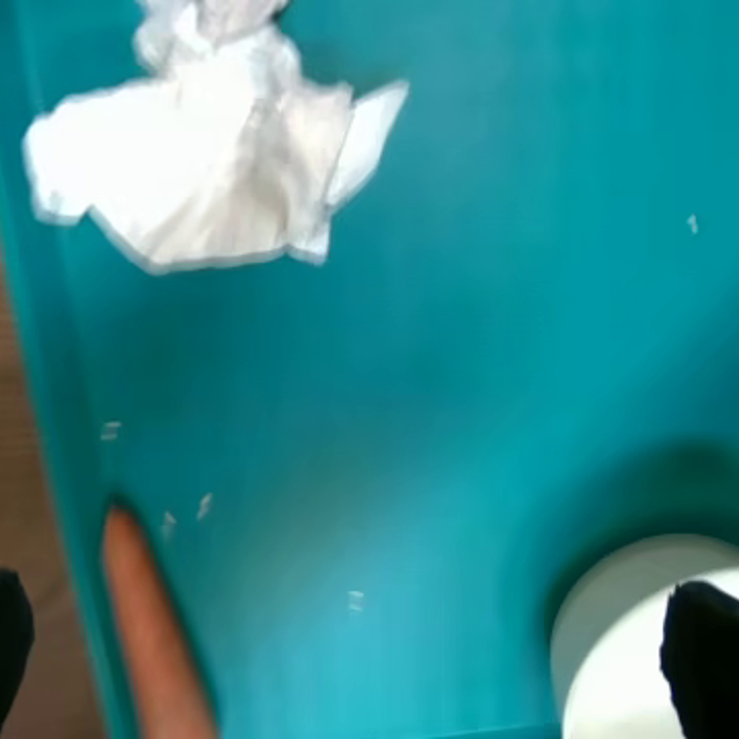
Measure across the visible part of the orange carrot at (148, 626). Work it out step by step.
True size ≈ 2.1 cm
Endpoints: (120, 636), (175, 618)
Size in pixels = √((175 - 120)² + (636 - 618)²) = 58 px
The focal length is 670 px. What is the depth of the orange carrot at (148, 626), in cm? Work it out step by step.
Distance from the camera = focal length · true size / size in pixels = 670 · 2.1 / 58 = 24.3 cm
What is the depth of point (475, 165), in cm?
23.5
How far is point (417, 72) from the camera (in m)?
0.226
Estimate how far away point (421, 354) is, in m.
0.252
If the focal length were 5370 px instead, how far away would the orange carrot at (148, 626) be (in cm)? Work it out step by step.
Distance from the camera = focal length · true size / size in pixels = 5370 · 2.1 / 58 = 194.4 cm
